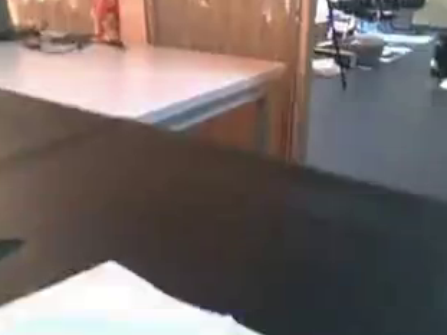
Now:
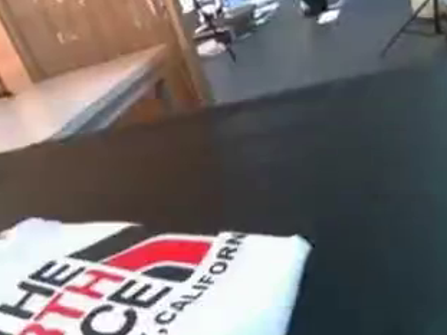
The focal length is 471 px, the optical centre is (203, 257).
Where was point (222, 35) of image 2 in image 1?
[342, 58]
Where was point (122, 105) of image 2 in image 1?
[221, 108]
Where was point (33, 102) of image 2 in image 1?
[140, 68]
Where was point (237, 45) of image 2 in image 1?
[353, 74]
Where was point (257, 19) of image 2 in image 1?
[384, 57]
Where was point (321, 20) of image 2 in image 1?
[444, 85]
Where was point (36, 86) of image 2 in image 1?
[148, 50]
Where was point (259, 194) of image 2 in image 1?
[308, 291]
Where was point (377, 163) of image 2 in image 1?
[432, 315]
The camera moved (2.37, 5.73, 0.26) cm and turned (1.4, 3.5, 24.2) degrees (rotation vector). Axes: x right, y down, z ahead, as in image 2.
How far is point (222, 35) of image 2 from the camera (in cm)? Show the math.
Match in image 1: (342, 58)
Lens distortion: small
Corrected for the turn = (342, 58) rotated by (-1.4, -3.5, -24.2) degrees = (222, 41)
Parallax in y = 41 - 35 = 6 px, too small to triangulate
Estimated depth ~ 491.2 cm
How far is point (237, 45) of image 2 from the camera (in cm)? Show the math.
Match in image 1: (353, 74)
Lens distortion: small
Corrected for the turn = (353, 74) rotated by (-1.4, -3.5, -24.2) degrees = (238, 51)
Parallax in y = 51 - 45 = 6 px, too small to triangulate
Estimated depth ~ 476.1 cm
